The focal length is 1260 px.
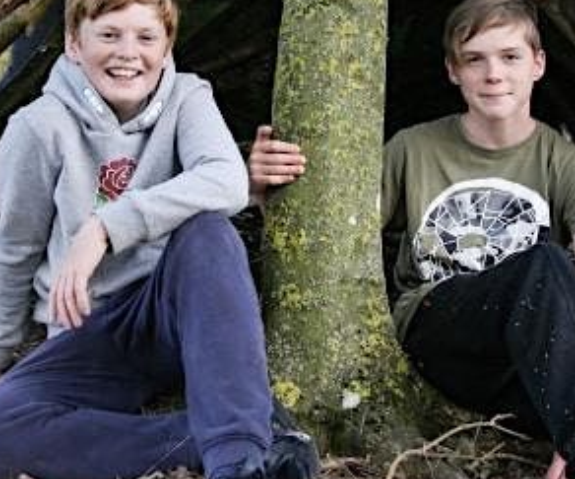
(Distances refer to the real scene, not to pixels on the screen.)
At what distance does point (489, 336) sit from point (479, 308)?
0.22 feet

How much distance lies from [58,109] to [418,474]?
3.79 ft

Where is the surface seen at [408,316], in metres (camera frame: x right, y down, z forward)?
(0.30, 0.19, 3.11)

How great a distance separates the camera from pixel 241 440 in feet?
8.24

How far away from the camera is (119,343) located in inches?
113

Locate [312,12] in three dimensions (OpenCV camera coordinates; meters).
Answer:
(0.06, -0.54, 2.99)

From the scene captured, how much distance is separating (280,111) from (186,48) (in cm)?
137

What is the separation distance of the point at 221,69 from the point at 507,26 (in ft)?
5.30

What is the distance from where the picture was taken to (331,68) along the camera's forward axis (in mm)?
2972

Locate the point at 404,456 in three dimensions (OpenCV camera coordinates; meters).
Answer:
(0.25, 0.46, 2.71)

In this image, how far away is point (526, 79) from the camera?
3.16m

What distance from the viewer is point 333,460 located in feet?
9.40

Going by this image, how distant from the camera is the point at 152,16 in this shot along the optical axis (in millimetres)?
2923

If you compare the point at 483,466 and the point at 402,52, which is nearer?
the point at 483,466

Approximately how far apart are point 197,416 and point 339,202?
667 mm

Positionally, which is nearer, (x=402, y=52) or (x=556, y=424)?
(x=556, y=424)

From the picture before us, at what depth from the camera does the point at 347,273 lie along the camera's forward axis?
116 inches

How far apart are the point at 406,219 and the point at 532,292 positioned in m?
0.58

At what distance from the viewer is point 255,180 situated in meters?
3.00

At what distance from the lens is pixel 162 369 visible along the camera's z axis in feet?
9.56

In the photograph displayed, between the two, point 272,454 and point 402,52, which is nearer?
point 272,454
